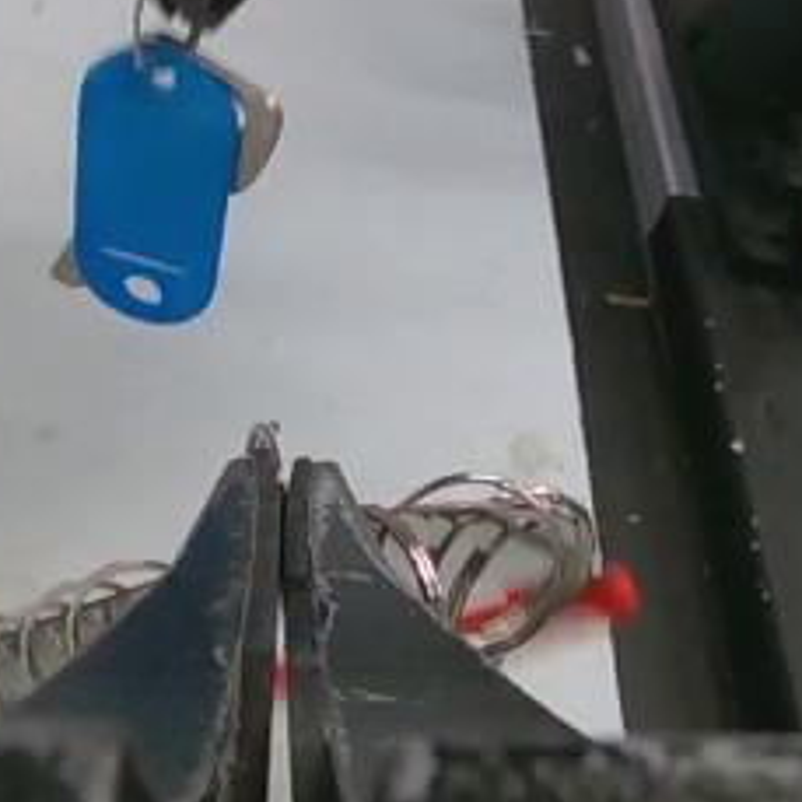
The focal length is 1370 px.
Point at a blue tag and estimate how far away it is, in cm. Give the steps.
Pixel: (155, 152)
Edges: (79, 180), (230, 186)
Apparent size = sqrt((230 - 79)^2 + (186 - 180)^2) = 151 px
True size ≈ 2.0 cm
Depth = focal length * true size / apparent size = 1370 * 2.0 / 151 = 18.1 cm
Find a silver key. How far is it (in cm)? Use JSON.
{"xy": [264, 113], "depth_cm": 18.6}
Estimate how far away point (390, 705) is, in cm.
8.0
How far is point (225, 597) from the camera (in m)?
0.100
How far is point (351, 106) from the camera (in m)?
0.427
